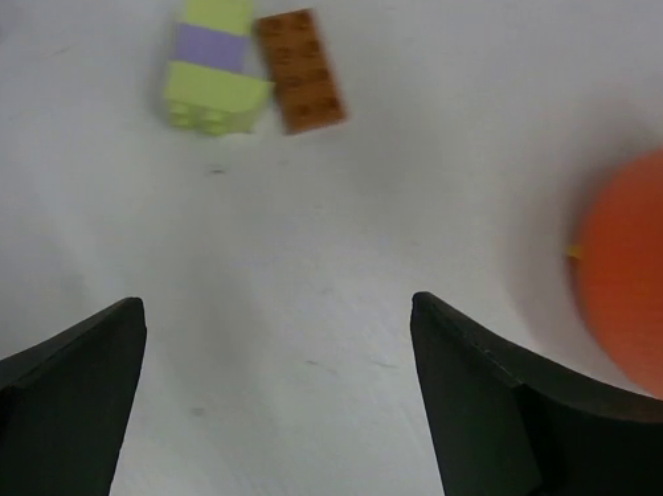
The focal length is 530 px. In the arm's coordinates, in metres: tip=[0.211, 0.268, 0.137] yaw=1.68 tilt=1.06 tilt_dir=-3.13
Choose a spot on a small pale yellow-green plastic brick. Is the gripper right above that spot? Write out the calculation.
Small pale yellow-green plastic brick: at (209, 9)
Spot straight below the gripper: (245, 317)
Gap right in the picture ≈ -0.022 m
Gap up in the picture ≈ 0.143 m
Picture right, in the arm's axes = (cos(yaw), sin(yaw)) = (cos(1.68), sin(1.68)) = (-0.109, 0.994)
Picture up, in the arm's axes = (-sin(yaw), cos(yaw)) = (-0.994, -0.109)
Move = gap right × picture right + gap up × picture up = -0.022 × (-0.109, 0.994) + 0.143 × (-0.994, -0.109) = (-0.140, -0.037) m
New position = tip + move = (0.211, 0.268) + (-0.140, -0.037) = (0.071, 0.231) m
Distance to move = √((-0.140)² + (-0.037)²) = 0.145 m
Lined up (within 0.02 m)? 0.145 ≥ 0.02, so no
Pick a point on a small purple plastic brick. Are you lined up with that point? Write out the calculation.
Small purple plastic brick: at (212, 49)
Spot straight below the gripper: (245, 317)
Gap right in the picture ≈ -0.020 m
Gap up in the picture ≈ 0.123 m
Picture right, in the arm's axes = (cos(yaw), sin(yaw)) = (cos(1.68), sin(1.68)) = (-0.109, 0.994)
Picture up, in the arm's axes = (-sin(yaw), cos(yaw)) = (-0.994, -0.109)
Move = gap right × picture right + gap up × picture up = -0.020 × (-0.109, 0.994) + 0.123 × (-0.994, -0.109) = (-0.120, -0.033) m
New position = tip + move = (0.211, 0.268) + (-0.120, -0.033) = (0.091, 0.235) m
Distance to move = √((-0.120)² + (-0.033)²) = 0.124 m
Lined up (within 0.02 m)? 0.124 ≥ 0.02, so no
